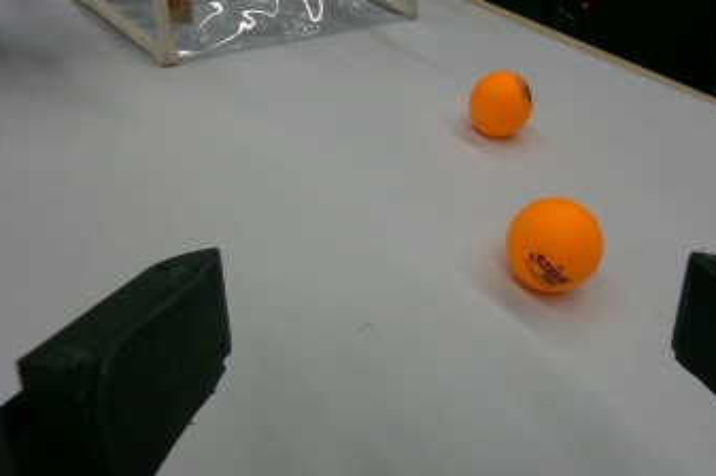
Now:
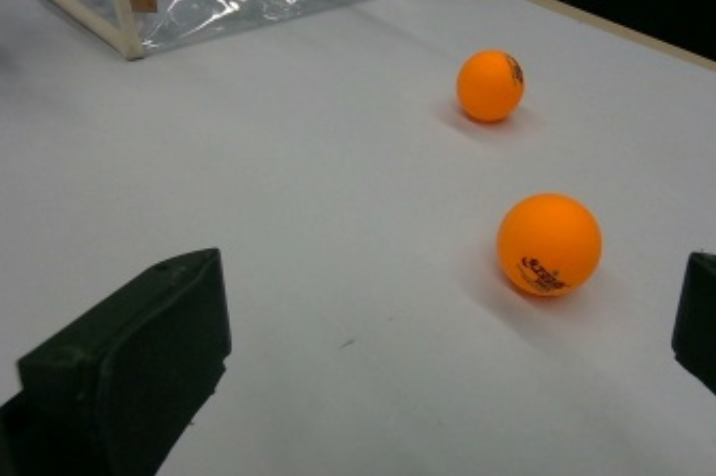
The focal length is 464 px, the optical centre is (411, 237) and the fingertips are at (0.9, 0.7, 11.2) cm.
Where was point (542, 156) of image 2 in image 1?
[548, 170]
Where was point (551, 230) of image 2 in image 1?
[557, 229]
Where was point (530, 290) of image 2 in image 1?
[535, 285]
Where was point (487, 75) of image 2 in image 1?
[499, 93]
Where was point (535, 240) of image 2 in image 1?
[542, 238]
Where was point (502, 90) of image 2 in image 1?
[512, 108]
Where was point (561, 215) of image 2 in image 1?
[567, 217]
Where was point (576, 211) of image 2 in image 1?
[581, 213]
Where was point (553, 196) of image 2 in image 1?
[559, 200]
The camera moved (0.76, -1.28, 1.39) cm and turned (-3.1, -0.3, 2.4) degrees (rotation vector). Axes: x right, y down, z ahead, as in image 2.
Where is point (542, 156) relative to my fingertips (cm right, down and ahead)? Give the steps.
Match in image 1: (548, 170)
Lens distortion: small
Without the rotation = (548, 170) rotated by (3.1, 0.3, -2.4) degrees = (548, 138)
Parallax in y = 138 − 156 = -18 px
Pixels from centre = 138 − 237 = -99 px
Depth = (focal length × move down − pixels from centre × move ahead) / parallax = (464 × (-1.28) − (-99) × 1.39) / (-18) = (-593.92 − (-137.61)) / (-18) = -456.31 / (-18) = 25.4 cm
Right of the camera = (x − centre x) × depth / focal length = (542 − 411) × 25.4 / 464 = 7.2 cm
Down from the camera = (y − centre y) × depth / focal length = (156 − 237) × 25.4 / 464 = -4.4 cm
Offset = (right, down, depth) − fingertips = (7.2, -4.4, 25.4) − (0.9, 0.7, 11.2) = (6.3, -5.1, 14.2) cm
Between the fingers? no
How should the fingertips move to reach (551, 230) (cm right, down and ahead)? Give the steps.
Match in image 1: (557, 229)
Lens distortion: small
Without the rotation = (557, 229) rotated by (3.1, 0.3, -2.4) degrees = (559, 198)
Parallax in y = 198 − 230 = -32 px
Pixels from centre = 198 − 237 = -39 px
Depth = (focal length × move down − pixels from centre × move ahead) / parallax = (464 × (-1.28) − (-39) × 1.39) / (-32) = (-593.92 − (-54.21)) / (-32) = -539.71 / (-32) = 16.9 cm
Right of the camera = (x − centre x) × depth / focal length = (551 − 411) × 16.9 / 464 = 5.1 cm
Down from the camera = (y − centre y) × depth / focal length = (230 − 237) × 16.9 / 464 = -0.3 cm
Offset = (right, down, depth) − fingertips = (5.1, -0.3, 16.9) − (0.9, 0.7, 11.2) = (4.2, -1.0, 5.7) cm
Between the fingers? no
